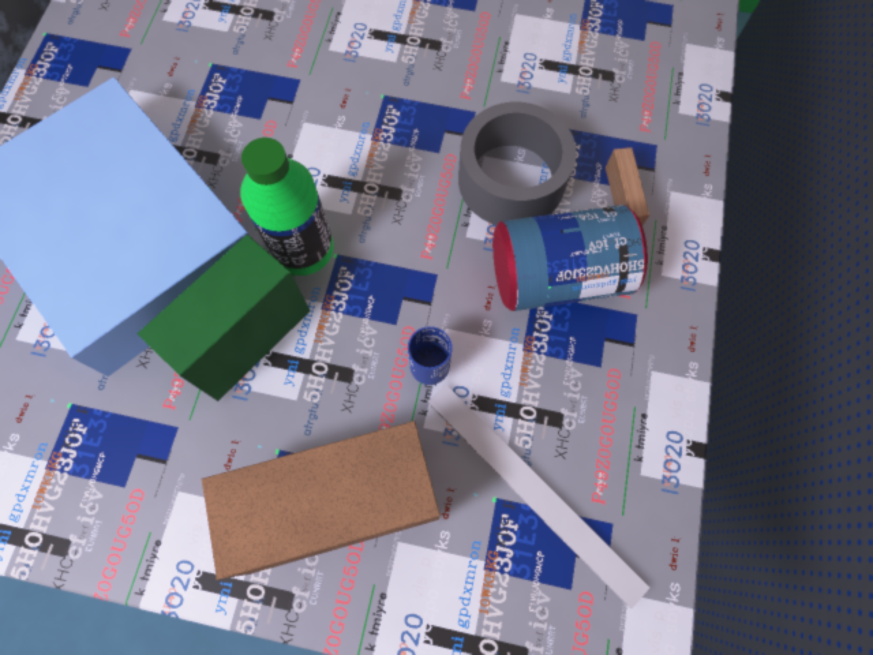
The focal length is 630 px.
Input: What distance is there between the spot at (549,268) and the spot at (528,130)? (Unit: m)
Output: 0.161 m
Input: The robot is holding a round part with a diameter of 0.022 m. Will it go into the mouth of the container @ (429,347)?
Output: yes
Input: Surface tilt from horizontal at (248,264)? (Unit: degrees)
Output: 0°
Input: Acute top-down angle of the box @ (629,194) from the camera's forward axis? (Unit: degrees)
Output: 8°
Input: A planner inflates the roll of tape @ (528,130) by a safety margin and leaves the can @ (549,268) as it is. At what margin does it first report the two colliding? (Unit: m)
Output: 0.015 m
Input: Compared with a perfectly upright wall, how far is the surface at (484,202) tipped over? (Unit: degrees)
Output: 0°
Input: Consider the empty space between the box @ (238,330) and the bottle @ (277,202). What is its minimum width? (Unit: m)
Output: 0.011 m
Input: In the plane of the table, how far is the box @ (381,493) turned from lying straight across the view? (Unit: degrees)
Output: 15°
